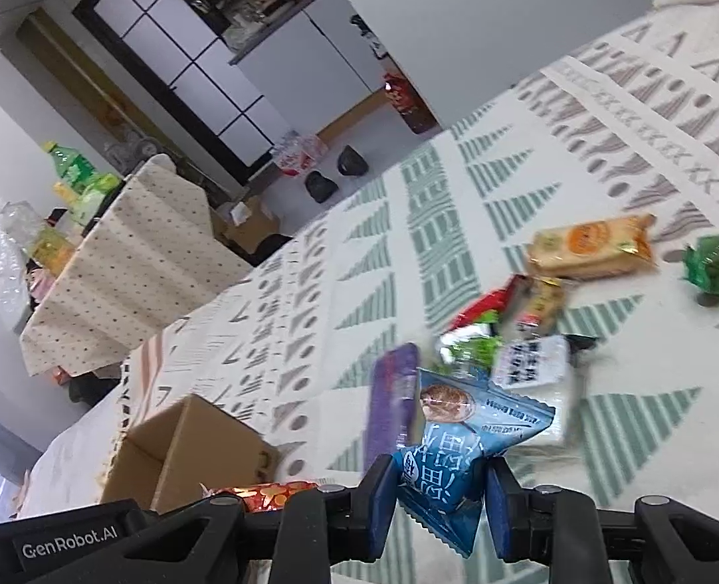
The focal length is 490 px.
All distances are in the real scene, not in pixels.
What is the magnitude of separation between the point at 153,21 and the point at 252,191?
1.426 meters

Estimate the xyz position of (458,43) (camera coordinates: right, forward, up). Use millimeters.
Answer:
(278, 1407, 792)

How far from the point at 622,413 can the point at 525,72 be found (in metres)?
1.504

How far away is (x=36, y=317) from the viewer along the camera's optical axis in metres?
0.918

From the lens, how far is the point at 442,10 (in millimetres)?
1341

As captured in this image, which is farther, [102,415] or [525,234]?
[102,415]

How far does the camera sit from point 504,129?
0.541 metres

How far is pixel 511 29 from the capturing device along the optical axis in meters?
1.359

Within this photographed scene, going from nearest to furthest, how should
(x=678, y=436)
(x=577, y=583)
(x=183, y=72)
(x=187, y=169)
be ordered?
(x=577, y=583)
(x=678, y=436)
(x=183, y=72)
(x=187, y=169)

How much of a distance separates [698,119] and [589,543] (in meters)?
0.407

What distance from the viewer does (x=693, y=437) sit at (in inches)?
7.45

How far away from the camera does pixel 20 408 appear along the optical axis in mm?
1489

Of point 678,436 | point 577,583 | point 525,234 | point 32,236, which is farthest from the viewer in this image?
point 32,236

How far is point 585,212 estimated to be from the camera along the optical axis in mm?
357

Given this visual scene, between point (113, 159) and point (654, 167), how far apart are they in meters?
3.243

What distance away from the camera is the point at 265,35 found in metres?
2.445

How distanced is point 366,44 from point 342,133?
0.537 m

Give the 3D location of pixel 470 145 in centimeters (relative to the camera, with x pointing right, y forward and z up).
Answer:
(12.9, 57.4, 18.0)

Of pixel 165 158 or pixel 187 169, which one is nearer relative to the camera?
pixel 165 158

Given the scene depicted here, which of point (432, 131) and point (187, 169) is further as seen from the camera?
point (187, 169)

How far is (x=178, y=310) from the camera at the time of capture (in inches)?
40.39

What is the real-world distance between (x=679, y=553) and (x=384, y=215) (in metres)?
0.568

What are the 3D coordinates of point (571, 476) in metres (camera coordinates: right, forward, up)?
(0.107, 0.224, -0.094)
